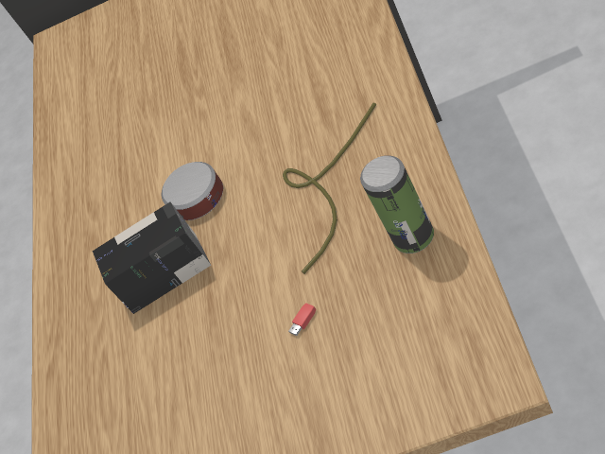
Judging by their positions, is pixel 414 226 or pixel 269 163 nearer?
pixel 414 226

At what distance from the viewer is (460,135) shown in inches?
85.62

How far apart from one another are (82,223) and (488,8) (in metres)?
1.273

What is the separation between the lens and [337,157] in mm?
1381

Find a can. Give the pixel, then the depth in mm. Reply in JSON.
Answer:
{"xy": [397, 203], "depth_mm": 1164}

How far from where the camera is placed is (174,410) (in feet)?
4.055

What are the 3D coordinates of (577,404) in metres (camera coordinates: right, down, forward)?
(0.468, 0.302, 1.713)

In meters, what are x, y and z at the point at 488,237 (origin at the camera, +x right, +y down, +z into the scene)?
(0.367, 0.021, 1.988)

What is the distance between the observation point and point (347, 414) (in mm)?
1141

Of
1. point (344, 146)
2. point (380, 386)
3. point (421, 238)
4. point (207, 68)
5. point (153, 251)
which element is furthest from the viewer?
point (207, 68)

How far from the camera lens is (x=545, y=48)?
7.325 ft

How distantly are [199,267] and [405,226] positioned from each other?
30.8 cm

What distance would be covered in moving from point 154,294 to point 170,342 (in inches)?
3.15

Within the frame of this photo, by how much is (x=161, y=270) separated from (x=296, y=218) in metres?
0.192

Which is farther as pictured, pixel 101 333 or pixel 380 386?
pixel 101 333

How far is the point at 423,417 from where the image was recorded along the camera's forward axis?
110.3 cm

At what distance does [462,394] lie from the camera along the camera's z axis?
1.101m

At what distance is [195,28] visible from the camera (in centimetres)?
169.4
